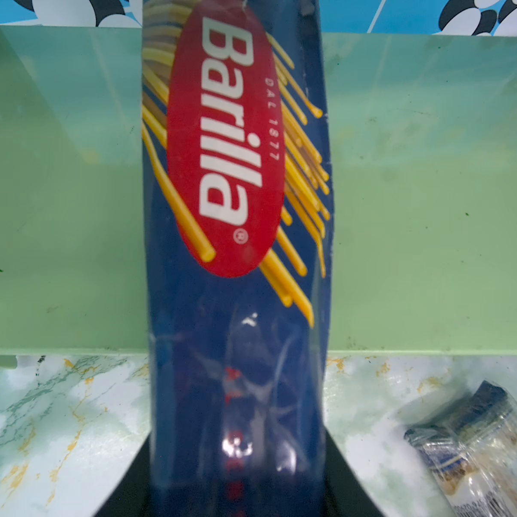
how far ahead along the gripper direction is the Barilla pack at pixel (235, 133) 1.7 centimeters.
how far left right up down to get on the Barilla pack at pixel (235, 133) Right by 0.1 centimeters, up by 7.8 centimeters.
